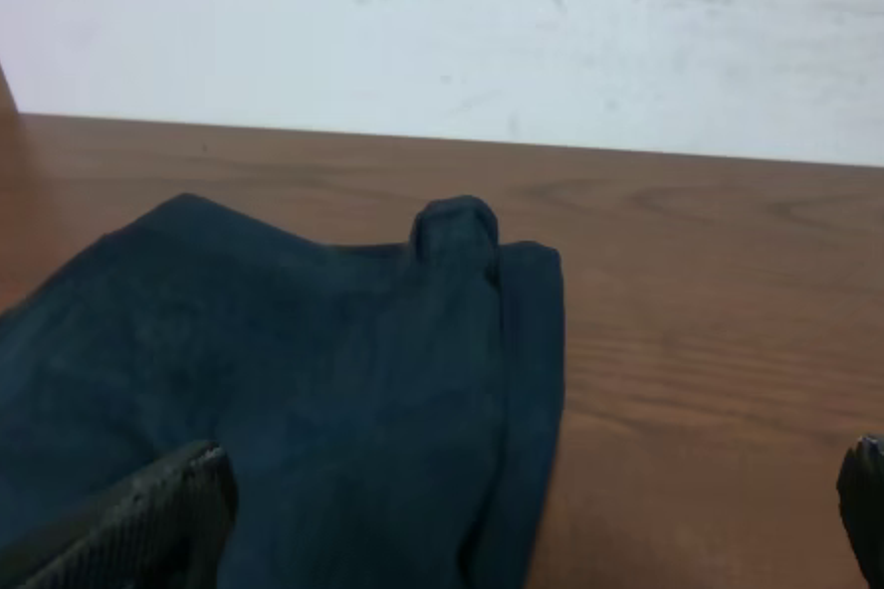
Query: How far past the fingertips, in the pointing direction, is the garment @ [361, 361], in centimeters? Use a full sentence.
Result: In the pointing direction, the distance still to close between the jaws and the garment @ [361, 361] is 18.4 centimeters.
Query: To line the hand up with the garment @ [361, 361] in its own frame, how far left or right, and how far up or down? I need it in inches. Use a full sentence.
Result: In gripper coordinates, pointing the fingers straight at the garment @ [361, 361] calls for a shift of 3.3 inches to the left and 4.5 inches down.
